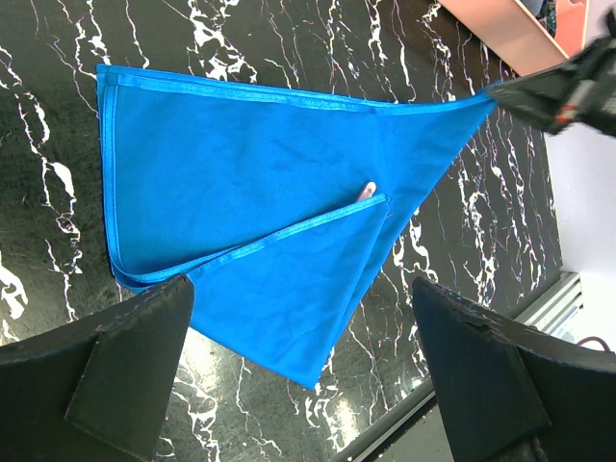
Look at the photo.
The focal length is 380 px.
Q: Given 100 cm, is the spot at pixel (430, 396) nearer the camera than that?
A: yes
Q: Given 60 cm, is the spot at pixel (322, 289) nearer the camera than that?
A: yes
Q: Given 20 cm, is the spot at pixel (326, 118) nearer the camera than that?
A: no
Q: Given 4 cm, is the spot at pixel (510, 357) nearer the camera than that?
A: no
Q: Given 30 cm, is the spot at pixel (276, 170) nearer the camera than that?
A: no
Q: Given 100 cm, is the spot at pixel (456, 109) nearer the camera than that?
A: yes
